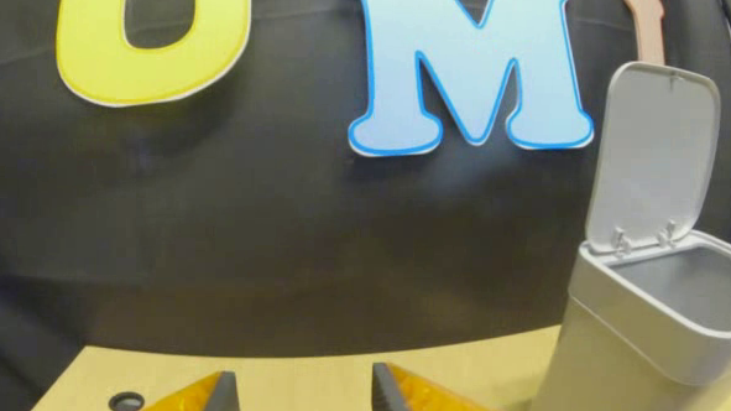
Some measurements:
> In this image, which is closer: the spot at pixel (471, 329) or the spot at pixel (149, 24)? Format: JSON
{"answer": "spot at pixel (149, 24)"}
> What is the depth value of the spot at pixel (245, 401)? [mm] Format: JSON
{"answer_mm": 481}
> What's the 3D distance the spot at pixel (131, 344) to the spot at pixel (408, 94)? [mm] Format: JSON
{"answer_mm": 631}
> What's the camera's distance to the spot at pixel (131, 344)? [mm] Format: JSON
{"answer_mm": 549}
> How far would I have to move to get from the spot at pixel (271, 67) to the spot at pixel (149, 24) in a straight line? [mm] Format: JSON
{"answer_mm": 202}
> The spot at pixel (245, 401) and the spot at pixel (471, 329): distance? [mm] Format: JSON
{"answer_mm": 373}
